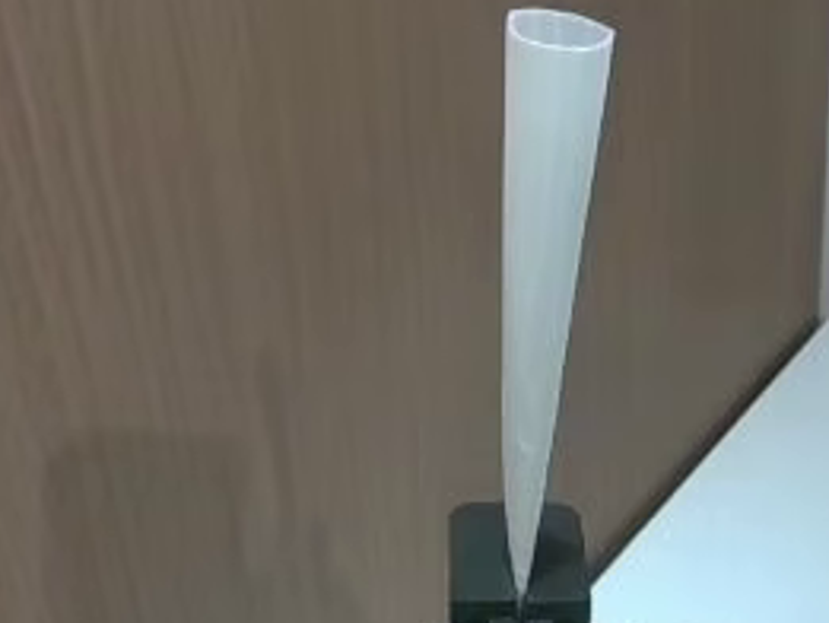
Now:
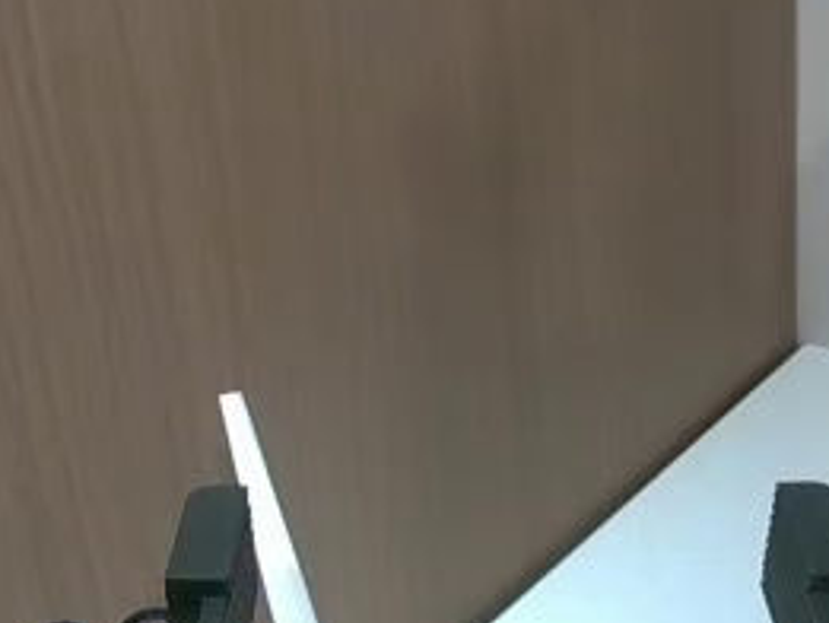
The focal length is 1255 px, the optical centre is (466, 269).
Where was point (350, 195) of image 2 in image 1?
[410, 230]
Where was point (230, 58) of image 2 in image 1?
[293, 99]
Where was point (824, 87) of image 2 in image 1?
out of view
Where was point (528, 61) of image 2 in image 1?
hidden
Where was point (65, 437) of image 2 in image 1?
[123, 529]
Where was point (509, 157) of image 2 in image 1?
hidden
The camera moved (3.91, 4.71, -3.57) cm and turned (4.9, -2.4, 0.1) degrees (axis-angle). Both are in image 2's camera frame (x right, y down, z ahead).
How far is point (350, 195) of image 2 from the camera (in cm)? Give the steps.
Match in image 1: (410, 230)
Lens distortion: small
Corrected for the turn = (410, 230) rotated by (-4.9, 2.4, -0.1) degrees = (463, 337)
Disparity in y = 337 − 195 = 142 px
Pixels from centre = 337 − 269 = 68 px
Depth = (focal length × move down − pixels from centre × move ahead) / disparity = (1255 × 4.71 − 68 × (-3.57)) / 142 = (5911.05 − (-242.76)) / 142 = 6153.81 / 142 = 43.3 cm
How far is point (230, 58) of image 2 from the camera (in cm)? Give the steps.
Match in image 1: (293, 99)
Lens distortion: small
Corrected for the turn = (293, 99) rotated by (-4.9, 2.4, -0.1) degrees = (347, 208)
Disparity in y = 208 − 58 = 150 px
Pixels from centre = 208 − 269 = -61 px
Depth = (focal length × move down − pixels from centre × move ahead) / disparity = (1255 × 4.71 − (-61) × (-3.57)) / 150 = (5911.05 − 217.77) / 150 = 5693.28 / 150 = 38.0 cm
